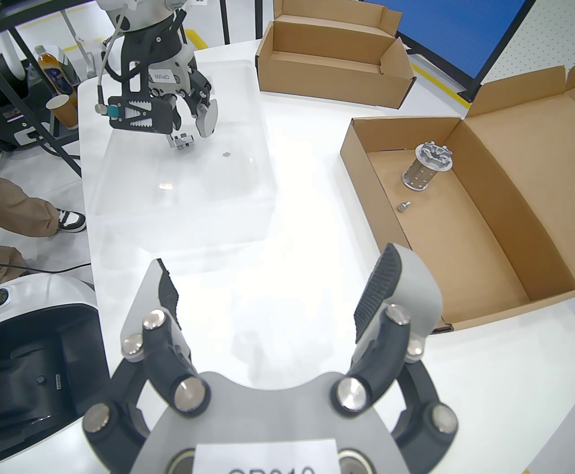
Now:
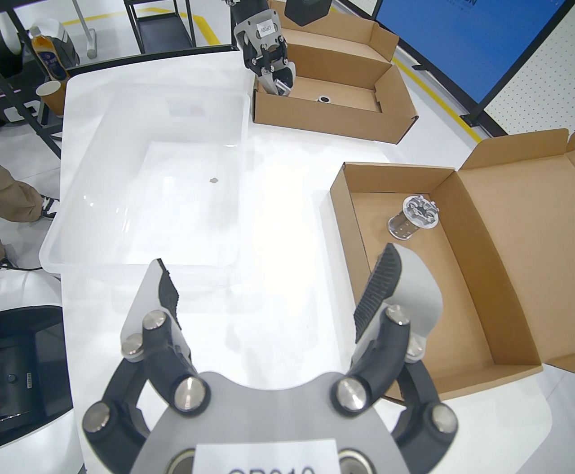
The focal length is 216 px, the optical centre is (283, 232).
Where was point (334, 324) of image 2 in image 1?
[362, 272]
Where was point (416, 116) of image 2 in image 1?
[414, 77]
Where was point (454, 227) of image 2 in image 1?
[469, 174]
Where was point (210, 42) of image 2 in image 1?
hidden
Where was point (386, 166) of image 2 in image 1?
[393, 120]
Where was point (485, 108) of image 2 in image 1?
[482, 82]
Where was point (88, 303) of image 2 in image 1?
[118, 270]
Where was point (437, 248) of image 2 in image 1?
[454, 196]
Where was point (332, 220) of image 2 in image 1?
[346, 179]
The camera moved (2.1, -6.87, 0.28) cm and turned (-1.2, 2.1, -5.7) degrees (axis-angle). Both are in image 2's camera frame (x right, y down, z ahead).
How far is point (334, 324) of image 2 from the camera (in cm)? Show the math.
In image 1: (362, 272)
Lens distortion: small
With the camera's turn undone = (362, 272) rotated by (1.2, -2.1, 5.7) degrees = (349, 274)
Parallax in y = 274 - 324 = -50 px
Pixels from centre = 274 - 232 = 42 px
Depth = (focal length * move down - pixels from centre * move ahead) / parallax = (216 * (-6.87) - 42 * 0.28) / (-50) = (-1483.92 - 11.76) / (-50) = -1495.68 / (-50) = 29.9 cm
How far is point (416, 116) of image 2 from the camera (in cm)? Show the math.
In image 1: (414, 77)
Lens distortion: too large to triangulate
Depth by eye: about 41.5 cm
